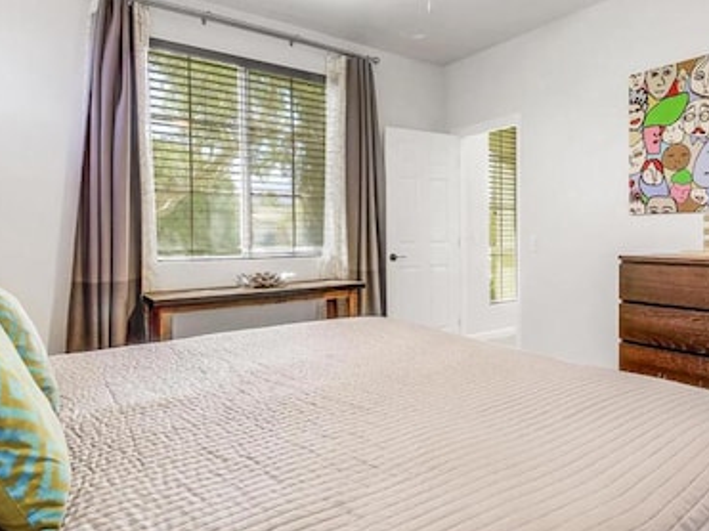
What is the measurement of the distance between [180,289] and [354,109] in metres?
1.88

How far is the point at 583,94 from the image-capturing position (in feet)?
11.7

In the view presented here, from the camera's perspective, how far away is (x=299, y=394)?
1518 millimetres

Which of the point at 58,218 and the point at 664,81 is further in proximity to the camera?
the point at 58,218

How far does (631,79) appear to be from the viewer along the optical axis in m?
3.22

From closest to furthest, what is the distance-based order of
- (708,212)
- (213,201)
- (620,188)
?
(708,212), (620,188), (213,201)

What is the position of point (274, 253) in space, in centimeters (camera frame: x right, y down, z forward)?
(-57, -10, 424)

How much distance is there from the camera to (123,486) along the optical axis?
102 cm

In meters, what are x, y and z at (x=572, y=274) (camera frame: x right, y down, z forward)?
(1.61, 0.06, 3.73)

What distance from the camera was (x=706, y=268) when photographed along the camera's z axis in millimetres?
2418

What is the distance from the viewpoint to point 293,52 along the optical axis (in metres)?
4.22

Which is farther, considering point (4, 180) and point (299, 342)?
point (4, 180)

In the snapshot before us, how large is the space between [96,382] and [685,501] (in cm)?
158

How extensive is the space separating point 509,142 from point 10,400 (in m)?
5.50

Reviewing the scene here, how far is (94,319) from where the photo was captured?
350 cm

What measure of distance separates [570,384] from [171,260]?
3.04 metres

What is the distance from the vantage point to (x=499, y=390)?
1447mm

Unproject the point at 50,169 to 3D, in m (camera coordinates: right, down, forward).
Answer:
(-1.76, -0.58, 3.54)

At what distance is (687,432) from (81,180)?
11.5 feet

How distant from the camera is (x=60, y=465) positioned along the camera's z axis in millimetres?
957

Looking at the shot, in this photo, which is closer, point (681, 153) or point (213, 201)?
point (681, 153)

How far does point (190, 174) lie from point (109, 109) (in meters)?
0.61

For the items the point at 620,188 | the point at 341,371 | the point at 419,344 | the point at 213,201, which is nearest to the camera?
the point at 341,371
